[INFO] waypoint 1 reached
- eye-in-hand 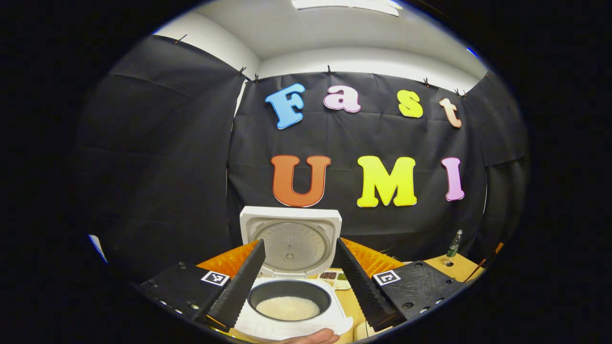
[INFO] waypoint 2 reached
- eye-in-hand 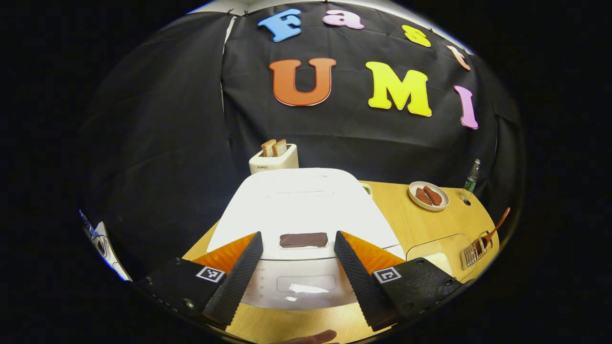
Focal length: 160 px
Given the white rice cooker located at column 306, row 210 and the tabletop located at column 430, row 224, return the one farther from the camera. The tabletop.
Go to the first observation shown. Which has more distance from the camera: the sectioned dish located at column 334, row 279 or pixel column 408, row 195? Pixel column 408, row 195.
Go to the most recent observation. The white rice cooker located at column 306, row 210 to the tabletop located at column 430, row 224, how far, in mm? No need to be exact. Around 457 millimetres.
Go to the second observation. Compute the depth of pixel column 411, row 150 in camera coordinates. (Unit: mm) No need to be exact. Around 630 millimetres.
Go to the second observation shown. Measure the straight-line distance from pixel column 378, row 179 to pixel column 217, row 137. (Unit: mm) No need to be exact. Around 872 millimetres.
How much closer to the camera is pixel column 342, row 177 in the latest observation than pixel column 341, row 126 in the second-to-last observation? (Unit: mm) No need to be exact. 532 millimetres.
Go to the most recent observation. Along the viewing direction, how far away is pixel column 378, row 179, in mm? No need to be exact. Around 743 millimetres.
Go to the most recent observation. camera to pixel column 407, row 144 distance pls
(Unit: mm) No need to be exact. Around 624 millimetres.
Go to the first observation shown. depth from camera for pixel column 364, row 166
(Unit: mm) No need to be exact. Around 761 millimetres.
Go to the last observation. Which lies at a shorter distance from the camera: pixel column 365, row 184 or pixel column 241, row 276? Pixel column 241, row 276.
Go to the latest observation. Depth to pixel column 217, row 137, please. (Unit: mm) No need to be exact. Around 663 millimetres.
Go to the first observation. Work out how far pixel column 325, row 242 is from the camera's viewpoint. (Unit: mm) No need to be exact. Around 325 millimetres.
